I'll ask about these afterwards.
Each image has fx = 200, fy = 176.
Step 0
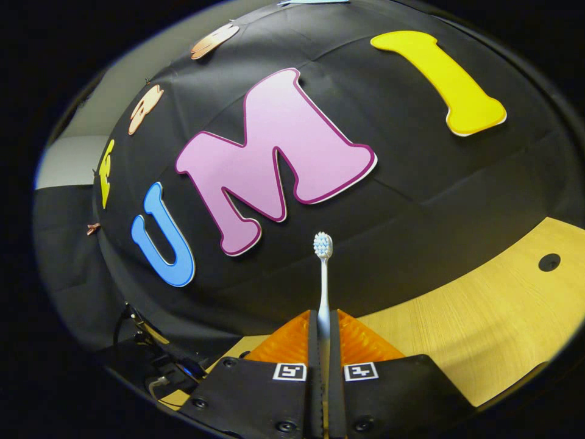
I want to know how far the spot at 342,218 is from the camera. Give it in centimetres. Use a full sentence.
The z-distance from the camera to the spot at 342,218 is 31.0 centimeters.

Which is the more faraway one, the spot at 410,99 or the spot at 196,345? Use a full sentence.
Of the spot at 410,99 and the spot at 196,345, the more distant from the viewpoint is the spot at 196,345.

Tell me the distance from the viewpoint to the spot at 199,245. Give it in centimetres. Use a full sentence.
The range from the camera to the spot at 199,245 is 44.5 centimeters.

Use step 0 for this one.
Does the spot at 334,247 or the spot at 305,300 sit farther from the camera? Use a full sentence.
When the spot at 334,247 and the spot at 305,300 are compared by camera distance, the farther is the spot at 305,300.

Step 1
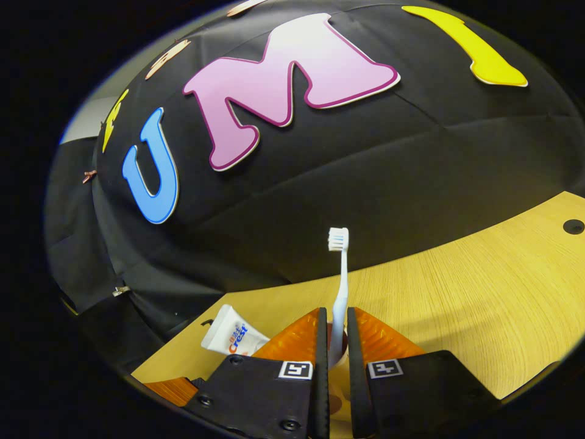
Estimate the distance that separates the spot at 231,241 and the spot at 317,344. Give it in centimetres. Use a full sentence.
The vector from the spot at 231,241 to the spot at 317,344 has a length of 39.2 centimeters.

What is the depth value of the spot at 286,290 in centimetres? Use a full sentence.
The camera depth at the spot at 286,290 is 46.0 centimeters.

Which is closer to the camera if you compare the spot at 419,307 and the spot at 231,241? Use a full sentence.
Between the spot at 419,307 and the spot at 231,241, the one closer to the camera is the spot at 419,307.

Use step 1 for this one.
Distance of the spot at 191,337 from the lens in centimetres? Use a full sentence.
The depth of the spot at 191,337 is 40.4 centimeters.

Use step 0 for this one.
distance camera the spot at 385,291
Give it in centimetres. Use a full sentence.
In camera coordinates, the spot at 385,291 has a depth of 32.9 centimeters.

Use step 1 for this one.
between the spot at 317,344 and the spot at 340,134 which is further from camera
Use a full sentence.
Comparing the spot at 340,134 and the spot at 317,344, the more distant object is the spot at 340,134.

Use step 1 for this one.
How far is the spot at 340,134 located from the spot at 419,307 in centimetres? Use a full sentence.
The spot at 340,134 and the spot at 419,307 sit about 28.7 centimeters from each other.

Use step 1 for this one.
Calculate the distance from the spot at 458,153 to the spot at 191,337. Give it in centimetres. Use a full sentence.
Measured point to point, the spot at 458,153 and the spot at 191,337 are 75.6 centimeters apart.

